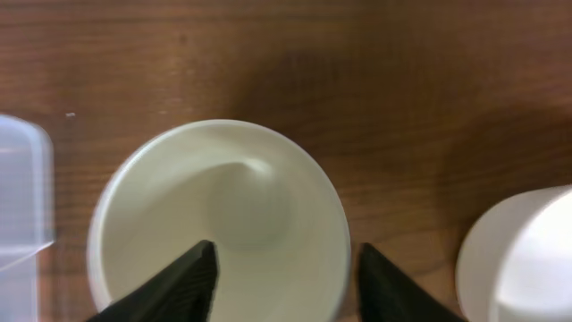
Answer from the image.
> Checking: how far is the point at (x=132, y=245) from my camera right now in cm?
9.2 centimetres.
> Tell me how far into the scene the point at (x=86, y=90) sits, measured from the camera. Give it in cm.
16.9 centimetres.
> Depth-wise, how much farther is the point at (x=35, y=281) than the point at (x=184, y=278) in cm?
9.5 centimetres.
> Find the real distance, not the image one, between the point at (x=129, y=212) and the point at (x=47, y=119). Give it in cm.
12.8 centimetres.
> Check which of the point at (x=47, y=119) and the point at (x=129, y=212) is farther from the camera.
The point at (x=47, y=119).
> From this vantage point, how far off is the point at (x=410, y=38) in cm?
17.1 centimetres.
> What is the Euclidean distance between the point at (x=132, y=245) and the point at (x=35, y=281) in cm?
12.8 centimetres.
